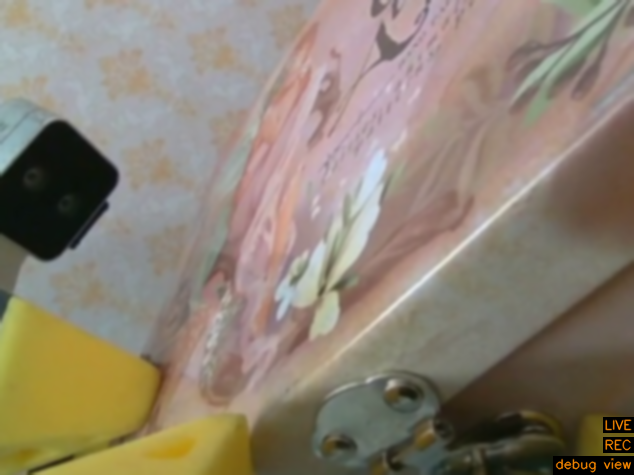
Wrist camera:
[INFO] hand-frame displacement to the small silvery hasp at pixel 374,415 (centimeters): left: 0.5, up: 1.2, back: 0.6
